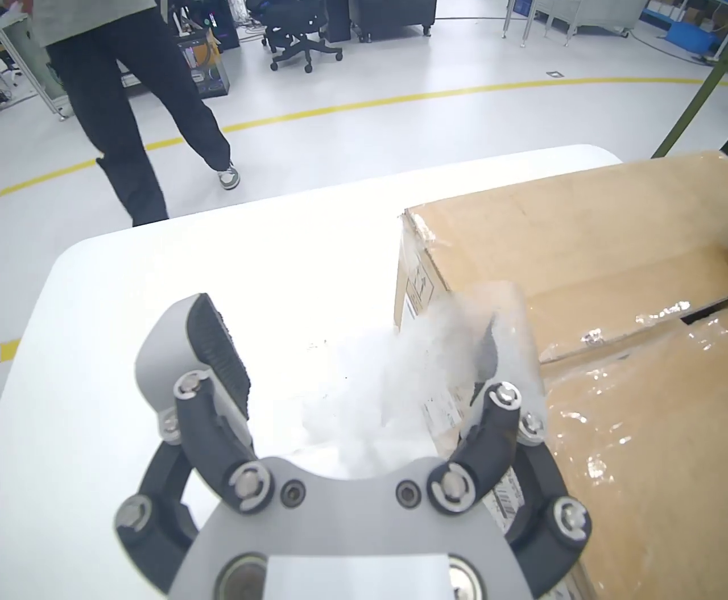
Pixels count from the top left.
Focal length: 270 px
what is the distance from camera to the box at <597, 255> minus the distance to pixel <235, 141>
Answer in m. Approximately -1.529 m.
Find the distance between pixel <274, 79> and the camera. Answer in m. Approximately 2.166 m.
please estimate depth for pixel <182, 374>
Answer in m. Approximately 0.080 m.
